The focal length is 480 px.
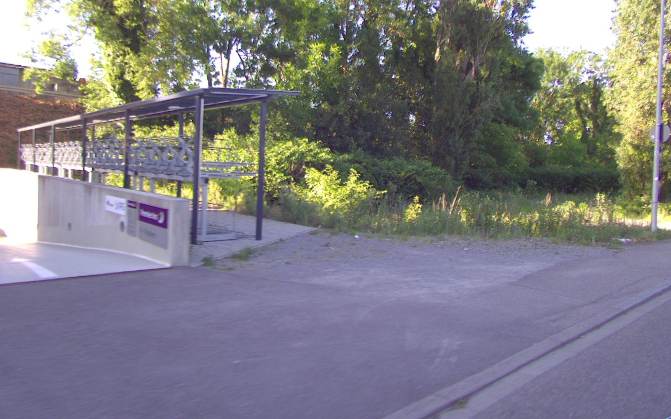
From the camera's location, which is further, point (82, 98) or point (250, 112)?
point (82, 98)

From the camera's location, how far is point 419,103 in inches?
1798

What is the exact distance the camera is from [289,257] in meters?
8.44

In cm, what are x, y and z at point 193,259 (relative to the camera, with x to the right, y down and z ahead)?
(-228, 77, 756)

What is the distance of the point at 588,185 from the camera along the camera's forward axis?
5049 cm

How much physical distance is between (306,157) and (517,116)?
1417 inches

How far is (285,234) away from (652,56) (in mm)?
24200

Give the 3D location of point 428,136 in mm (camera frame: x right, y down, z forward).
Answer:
(8496, -6549, 45163)

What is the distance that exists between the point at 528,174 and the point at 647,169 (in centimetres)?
2216

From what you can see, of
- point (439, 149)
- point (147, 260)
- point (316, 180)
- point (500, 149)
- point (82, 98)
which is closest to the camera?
point (147, 260)

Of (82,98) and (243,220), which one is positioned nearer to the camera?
(243,220)

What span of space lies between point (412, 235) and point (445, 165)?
25866mm

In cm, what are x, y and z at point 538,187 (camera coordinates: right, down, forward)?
(1900, -202, 4736)

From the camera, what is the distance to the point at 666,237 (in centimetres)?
1478

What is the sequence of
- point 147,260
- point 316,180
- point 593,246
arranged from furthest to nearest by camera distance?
1. point 316,180
2. point 593,246
3. point 147,260

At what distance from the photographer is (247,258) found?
315 inches

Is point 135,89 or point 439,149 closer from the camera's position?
point 135,89

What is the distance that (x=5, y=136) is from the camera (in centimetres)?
2724

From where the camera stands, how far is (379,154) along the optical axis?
113 ft

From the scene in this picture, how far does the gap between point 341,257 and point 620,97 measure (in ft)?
84.2

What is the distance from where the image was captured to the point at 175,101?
11.4 m

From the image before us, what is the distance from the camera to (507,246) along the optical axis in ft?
37.7

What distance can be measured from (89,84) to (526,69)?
42.2 m
